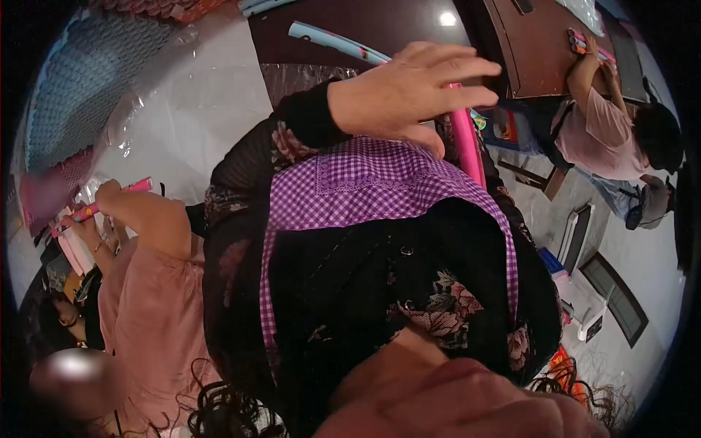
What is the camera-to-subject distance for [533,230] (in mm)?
1689

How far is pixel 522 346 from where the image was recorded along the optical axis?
103mm

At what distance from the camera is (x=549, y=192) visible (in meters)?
0.98

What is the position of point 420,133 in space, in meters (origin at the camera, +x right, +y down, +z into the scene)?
(0.068, -0.084, 0.199)

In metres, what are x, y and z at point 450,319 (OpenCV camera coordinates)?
(0.064, 0.063, 0.121)

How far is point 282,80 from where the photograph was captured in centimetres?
43.5

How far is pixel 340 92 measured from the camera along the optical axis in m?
0.17

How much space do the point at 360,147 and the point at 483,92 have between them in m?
0.16

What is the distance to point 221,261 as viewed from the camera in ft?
0.67

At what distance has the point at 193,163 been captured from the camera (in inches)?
21.03

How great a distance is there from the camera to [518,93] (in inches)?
15.00

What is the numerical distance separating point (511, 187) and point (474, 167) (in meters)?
1.65

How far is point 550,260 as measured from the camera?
5.662ft

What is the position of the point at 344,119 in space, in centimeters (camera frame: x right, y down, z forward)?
(-0.4, -8.7, 18.1)
